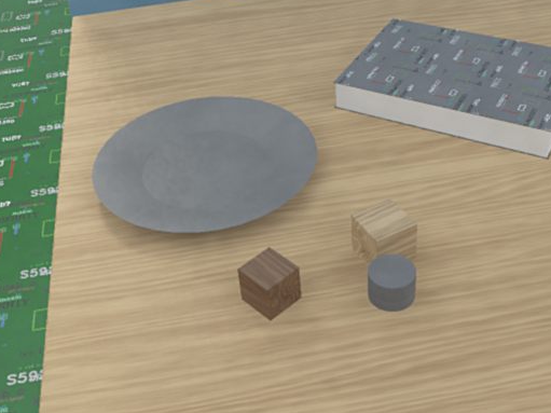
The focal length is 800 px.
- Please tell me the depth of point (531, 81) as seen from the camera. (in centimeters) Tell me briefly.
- The depth is 84.4 centimetres.
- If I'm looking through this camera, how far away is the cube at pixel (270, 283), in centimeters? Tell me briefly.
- Approximately 64.2 centimetres.
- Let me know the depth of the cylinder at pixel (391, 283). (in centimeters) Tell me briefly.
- Somewhere near 64.4 centimetres.
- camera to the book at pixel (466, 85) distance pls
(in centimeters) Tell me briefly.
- Roughly 84.7 centimetres from the viewpoint.
